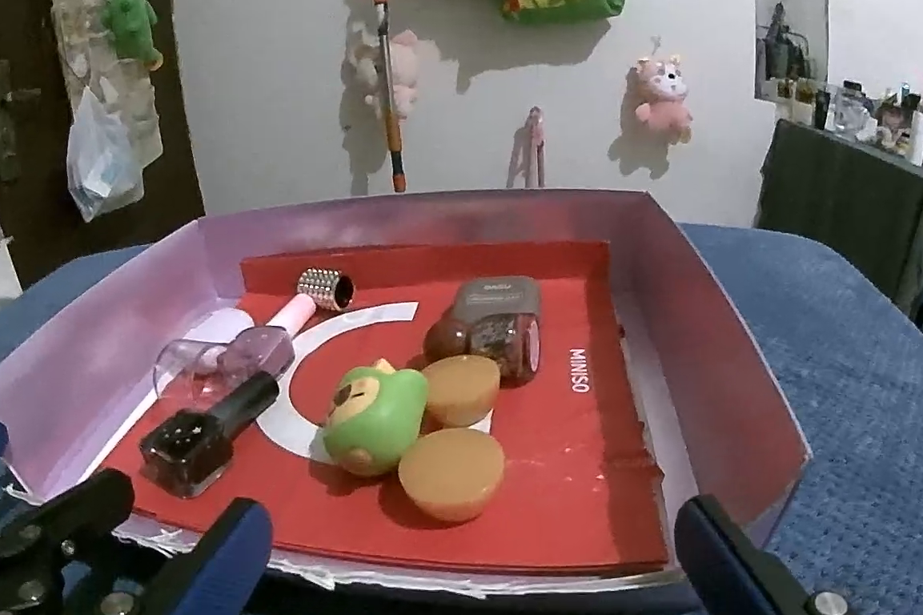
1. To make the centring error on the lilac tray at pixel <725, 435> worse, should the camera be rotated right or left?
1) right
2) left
2)
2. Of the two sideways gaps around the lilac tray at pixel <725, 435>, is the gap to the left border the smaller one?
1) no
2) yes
1)
